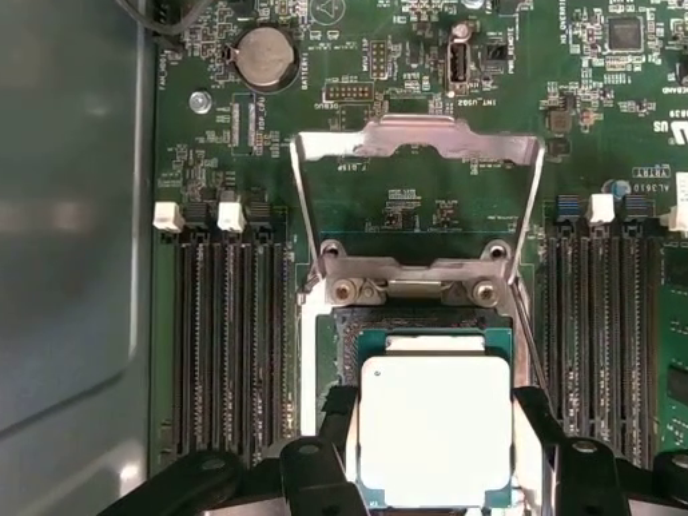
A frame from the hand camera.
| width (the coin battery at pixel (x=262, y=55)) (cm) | 2.2 |
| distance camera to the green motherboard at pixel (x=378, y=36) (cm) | 18.3 |
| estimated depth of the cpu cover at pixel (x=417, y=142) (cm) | 18.2 |
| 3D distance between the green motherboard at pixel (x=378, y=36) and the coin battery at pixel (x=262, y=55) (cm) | 4.0 |
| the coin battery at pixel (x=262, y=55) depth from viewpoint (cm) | 17.8 |
